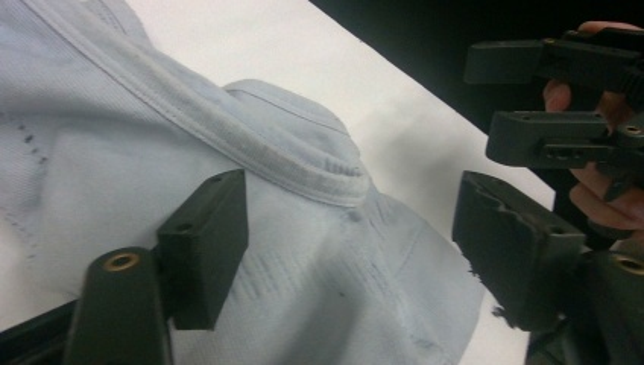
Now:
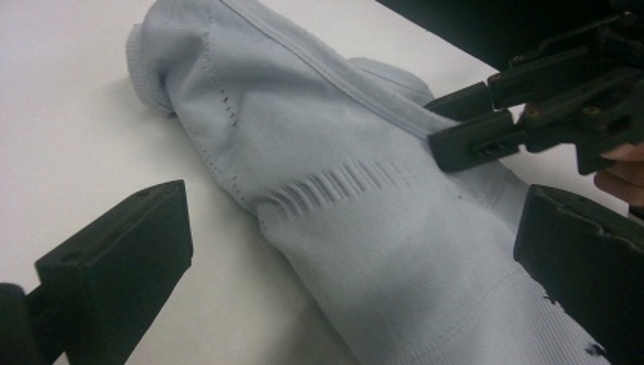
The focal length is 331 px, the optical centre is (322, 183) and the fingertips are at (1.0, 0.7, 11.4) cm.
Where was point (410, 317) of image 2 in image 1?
out of view
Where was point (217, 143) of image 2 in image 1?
[19, 199]
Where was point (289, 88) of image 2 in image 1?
[123, 129]
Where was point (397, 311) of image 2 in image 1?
out of view
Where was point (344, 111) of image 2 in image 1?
[201, 164]
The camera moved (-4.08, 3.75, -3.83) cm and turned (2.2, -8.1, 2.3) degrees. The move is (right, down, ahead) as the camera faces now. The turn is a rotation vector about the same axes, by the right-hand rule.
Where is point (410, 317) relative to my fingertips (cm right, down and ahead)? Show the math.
Match in image 1: out of view, so can't triangulate
Depth ≈ 13.8 cm
Right of the camera = (x - centre x) × depth / focal length = (410 - 322) × 13.8 / 331 = 3.7 cm
Down from the camera = (y - centre y) × depth / focal length = (317 - 183) × 13.8 / 331 = 5.6 cm
Offset = (right, down, depth) - fingertips = (3.7, 5.6, 13.8) - (1.0, 0.7, 11.4) = (2.7, 4.9, 2.4) cm
Would the fingertips close on that exact spot? no
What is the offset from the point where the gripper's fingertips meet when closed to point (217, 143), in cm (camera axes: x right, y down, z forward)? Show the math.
Match in image 1: (19, 199)
Lens distortion: small
With the camera's turn undone = (19, 199) rotated by (-2.2, 8.1, -2.3) degrees = (96, 219)
Parallax in x = 96 - 217 = -121 px
Pixels from centre = 96 - 322 = -226 px
Depth = (focal length × move right - pixels from centre × move ahead) / parallax = (331 × (-4.08) - (-226) × (-3.83)) / (-121) = (-1350.48 - 865.58) / (-121) = -2216.06 / (-121) = 18.3 cm
Right of the camera = (x - centre x) × depth / focal length = (217 - 322) × 18.3 / 331 = -5.8 cm
Down from the camera = (y - centre y) × depth / focal length = (143 - 183) × 18.3 / 331 = -2.2 cm
Offset = (right, down, depth) - fingertips = (-5.8, -2.2, 18.3) - (1.0, 0.7, 11.4) = (-6.8, -2.9, 6.9) cm
Would the fingertips close on that exact spot? no
